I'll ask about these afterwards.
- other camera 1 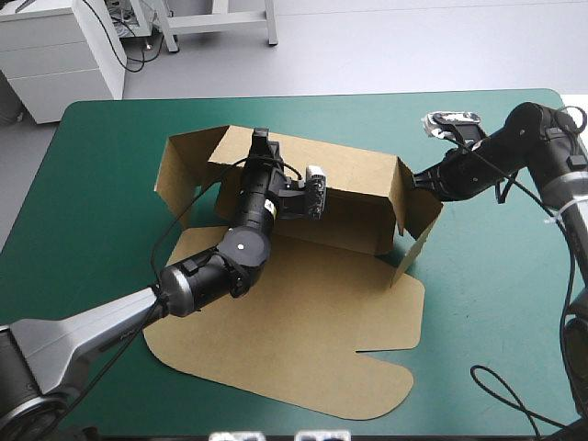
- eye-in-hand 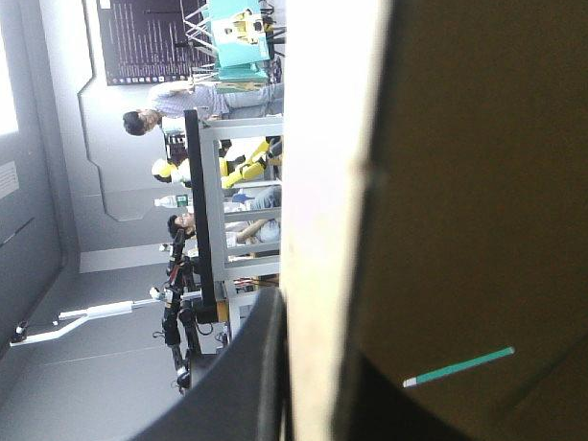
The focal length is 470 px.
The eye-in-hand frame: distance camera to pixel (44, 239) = 505 cm
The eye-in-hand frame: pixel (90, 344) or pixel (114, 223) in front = pixel (90, 344)
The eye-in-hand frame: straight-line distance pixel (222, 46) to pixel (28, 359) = 315 cm
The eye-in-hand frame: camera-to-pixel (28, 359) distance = 415 cm
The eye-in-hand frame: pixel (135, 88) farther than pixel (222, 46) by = 213 cm
